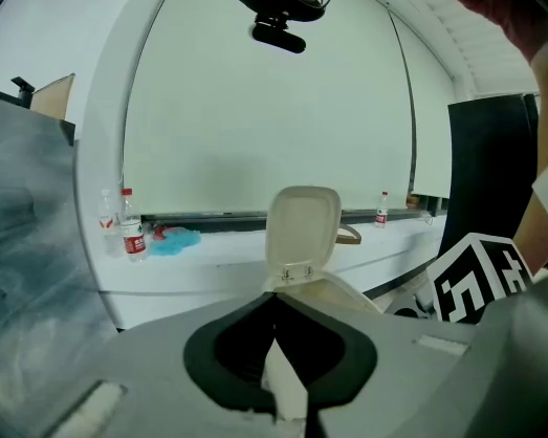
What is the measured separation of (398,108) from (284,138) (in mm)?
943

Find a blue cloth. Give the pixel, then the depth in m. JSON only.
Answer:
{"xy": [175, 240], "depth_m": 0.534}

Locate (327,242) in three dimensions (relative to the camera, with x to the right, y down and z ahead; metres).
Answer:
(0.145, 0.064, 0.416)

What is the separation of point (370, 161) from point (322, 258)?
2.361ft

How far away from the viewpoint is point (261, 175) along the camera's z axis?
0.638 m

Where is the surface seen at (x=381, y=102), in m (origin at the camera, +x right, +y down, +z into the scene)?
(0.675, -0.724, 0.741)

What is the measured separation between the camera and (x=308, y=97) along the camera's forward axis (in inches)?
23.92

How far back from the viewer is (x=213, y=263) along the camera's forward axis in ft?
1.493

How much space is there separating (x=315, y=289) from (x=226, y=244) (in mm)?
366

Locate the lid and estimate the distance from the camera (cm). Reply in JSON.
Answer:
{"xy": [302, 227], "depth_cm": 38.2}

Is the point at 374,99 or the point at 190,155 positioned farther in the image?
the point at 374,99

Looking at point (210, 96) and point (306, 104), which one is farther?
point (306, 104)

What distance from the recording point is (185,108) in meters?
0.476

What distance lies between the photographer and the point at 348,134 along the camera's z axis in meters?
0.719

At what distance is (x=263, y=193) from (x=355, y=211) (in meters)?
0.610

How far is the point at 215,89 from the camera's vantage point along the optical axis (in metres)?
0.488

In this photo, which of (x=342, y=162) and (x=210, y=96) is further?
(x=342, y=162)

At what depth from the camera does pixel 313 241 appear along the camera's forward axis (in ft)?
1.337

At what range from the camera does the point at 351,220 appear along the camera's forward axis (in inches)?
37.11
